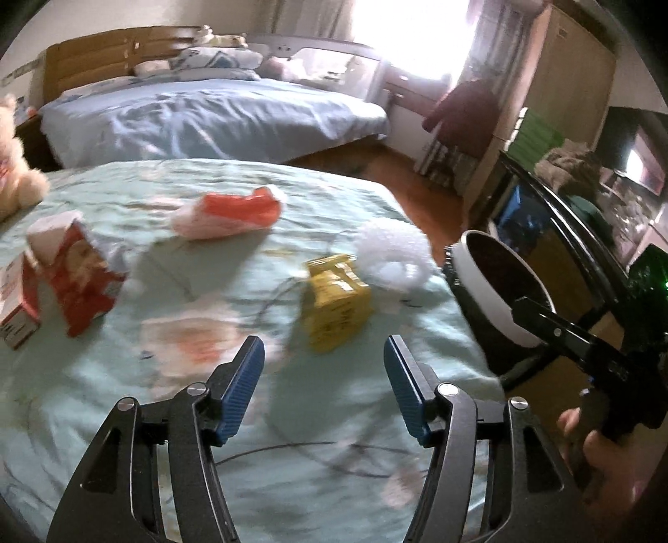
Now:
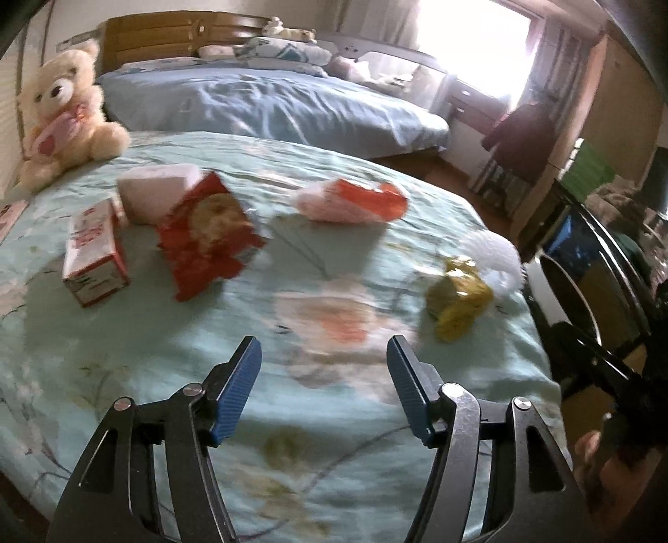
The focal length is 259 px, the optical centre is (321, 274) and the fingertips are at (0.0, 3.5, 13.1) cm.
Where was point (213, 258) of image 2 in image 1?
[87, 296]
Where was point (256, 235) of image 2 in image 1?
[111, 272]
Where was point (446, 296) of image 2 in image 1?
[308, 305]
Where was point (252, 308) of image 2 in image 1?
[124, 337]
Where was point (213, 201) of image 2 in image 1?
[80, 247]
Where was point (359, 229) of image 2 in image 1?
[237, 241]
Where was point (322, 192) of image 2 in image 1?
[190, 212]
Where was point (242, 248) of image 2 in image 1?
[106, 285]
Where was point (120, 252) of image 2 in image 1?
[32, 299]
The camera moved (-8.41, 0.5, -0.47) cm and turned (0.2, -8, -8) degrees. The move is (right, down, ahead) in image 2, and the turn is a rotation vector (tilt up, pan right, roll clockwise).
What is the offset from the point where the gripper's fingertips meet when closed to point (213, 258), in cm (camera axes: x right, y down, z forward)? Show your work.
Same point in image 1: (87, 296)
Lens distortion: too large to triangulate
Estimated depth ≈ 16.0 cm
Right of the camera ≈ -7.1 cm
Down from the camera ≈ -1.1 cm
Offset = (right, down, depth) - fingertips = (-7.1, -1.1, 16.0) - (0.0, 3.5, 13.1) = (-7.1, -4.6, 2.9) cm
Would closing now pinch that exact spot? no
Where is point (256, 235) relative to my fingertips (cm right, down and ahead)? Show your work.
Same point in image 1: (111, 272)
Lens distortion: too large to triangulate
Estimated depth ≈ 16.1 cm
Right of the camera ≈ -4.2 cm
Down from the camera ≈ -2.5 cm
Offset = (right, down, depth) - fingertips = (-4.2, -2.5, 16.1) - (0.0, 3.5, 13.1) = (-4.2, -6.0, 3.0) cm
Would closing now pinch that exact spot? no
